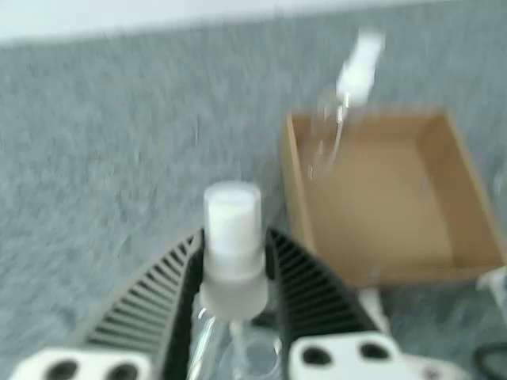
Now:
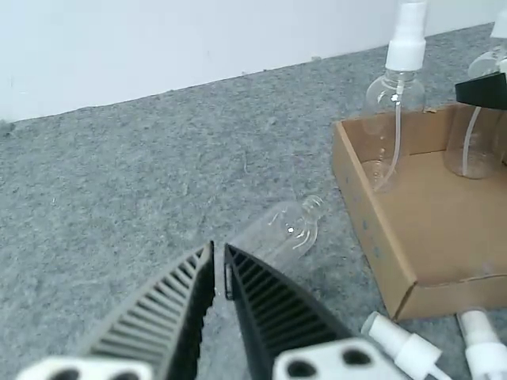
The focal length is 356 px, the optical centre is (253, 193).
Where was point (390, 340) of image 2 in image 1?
hidden
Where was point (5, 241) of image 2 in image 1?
out of view
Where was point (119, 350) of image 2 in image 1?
on the gripper
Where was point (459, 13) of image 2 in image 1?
out of view
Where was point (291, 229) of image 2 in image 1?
hidden
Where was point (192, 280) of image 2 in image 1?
on the gripper
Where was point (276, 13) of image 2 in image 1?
out of view
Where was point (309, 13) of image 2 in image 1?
out of view
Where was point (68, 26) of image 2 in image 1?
out of view
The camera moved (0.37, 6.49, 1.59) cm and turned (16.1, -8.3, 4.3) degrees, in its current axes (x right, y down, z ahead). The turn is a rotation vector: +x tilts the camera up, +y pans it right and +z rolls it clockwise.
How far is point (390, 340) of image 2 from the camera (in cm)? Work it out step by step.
In image 1: hidden, so can't triangulate
Estimated depth: about 20.4 cm
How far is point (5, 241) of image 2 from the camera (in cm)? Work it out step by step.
In image 1: out of view, so can't triangulate
Estimated depth: about 28.7 cm
